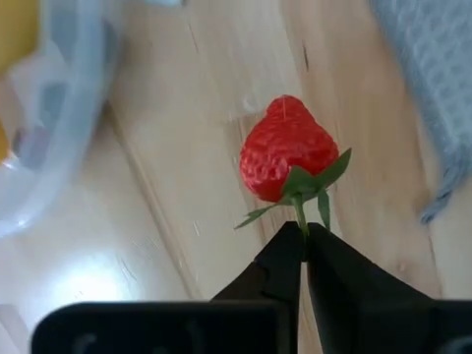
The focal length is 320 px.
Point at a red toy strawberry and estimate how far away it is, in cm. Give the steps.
Position in the image: (293, 165)
Endpoints: (240, 159), (345, 169)
Size in the image = √((345 - 240)² + (169 - 159)²) = 105 px
Physical size ≈ 3.2 cm
Distance = focal length × physical size / size in the image = 320 × 3.2 / 105 = 9.8 cm
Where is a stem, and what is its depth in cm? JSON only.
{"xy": [297, 201], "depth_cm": 9.2}
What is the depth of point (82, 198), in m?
0.184
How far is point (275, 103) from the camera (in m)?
0.107
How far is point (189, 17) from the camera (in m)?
0.142
